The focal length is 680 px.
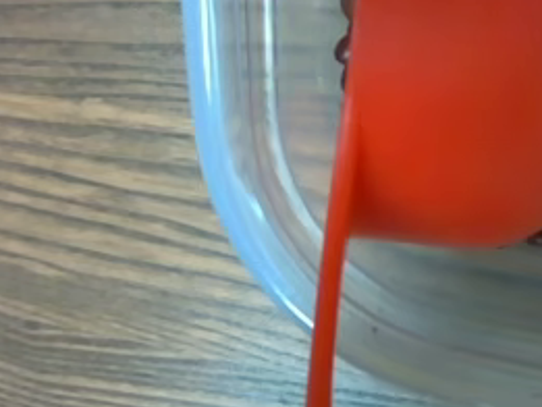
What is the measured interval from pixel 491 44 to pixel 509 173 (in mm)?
19

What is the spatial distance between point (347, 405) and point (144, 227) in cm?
7.6

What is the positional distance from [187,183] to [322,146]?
3.9 centimetres

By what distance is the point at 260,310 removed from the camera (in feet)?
0.612

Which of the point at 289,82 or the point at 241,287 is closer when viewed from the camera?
the point at 289,82

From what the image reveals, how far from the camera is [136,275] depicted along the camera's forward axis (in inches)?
7.75

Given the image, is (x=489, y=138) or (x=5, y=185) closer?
(x=489, y=138)

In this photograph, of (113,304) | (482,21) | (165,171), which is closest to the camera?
(482,21)

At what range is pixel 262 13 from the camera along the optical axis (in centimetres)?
15.9

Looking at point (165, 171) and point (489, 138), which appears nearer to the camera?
point (489, 138)

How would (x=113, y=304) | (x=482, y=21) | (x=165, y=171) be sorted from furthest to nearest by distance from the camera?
(x=113, y=304) > (x=165, y=171) > (x=482, y=21)

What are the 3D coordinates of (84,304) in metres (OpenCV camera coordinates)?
(-0.056, 0.031, 0.207)

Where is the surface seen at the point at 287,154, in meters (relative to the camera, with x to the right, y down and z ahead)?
(0.005, -0.012, 0.168)

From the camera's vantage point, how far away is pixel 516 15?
9.3 cm

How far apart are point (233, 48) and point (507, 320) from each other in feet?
0.310

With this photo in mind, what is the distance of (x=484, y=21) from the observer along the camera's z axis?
0.307 feet

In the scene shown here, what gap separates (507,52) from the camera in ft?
0.309

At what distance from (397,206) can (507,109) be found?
0.022 metres

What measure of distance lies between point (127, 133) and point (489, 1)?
0.112 meters

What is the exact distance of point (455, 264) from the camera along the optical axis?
0.163 m

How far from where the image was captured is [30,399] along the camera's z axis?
0.750 feet

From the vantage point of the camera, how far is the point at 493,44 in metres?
0.094

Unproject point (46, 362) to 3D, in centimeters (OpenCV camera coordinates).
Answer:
(-7.2, 5.1, 22.0)
